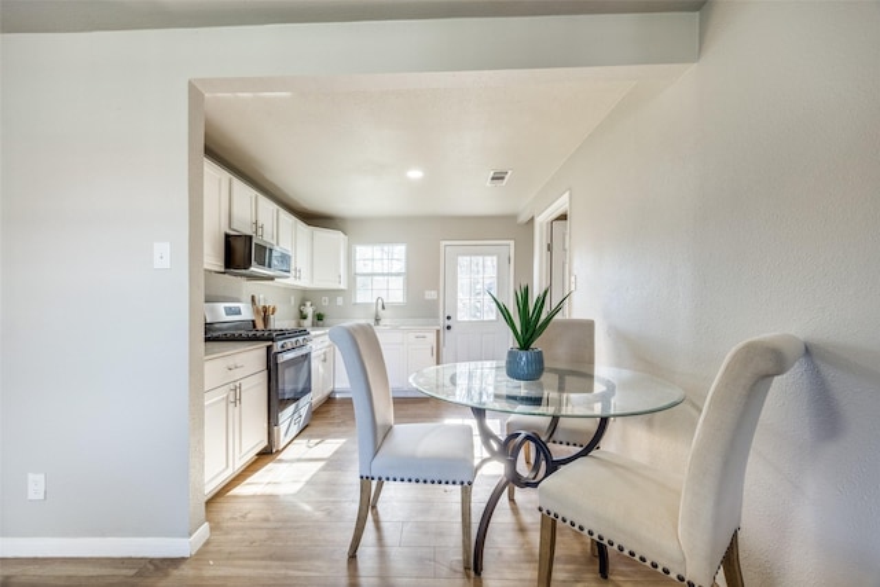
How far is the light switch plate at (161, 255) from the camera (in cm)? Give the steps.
Endpoints: (161, 242), (161, 269)
Real span ~ 11.7 cm
Apparent span = 269 - 242 = 27 px
Focal length ~ 360 px
Distance = focal length * real span / apparent span = 360 * 11.7 / 27 = 156.0 cm
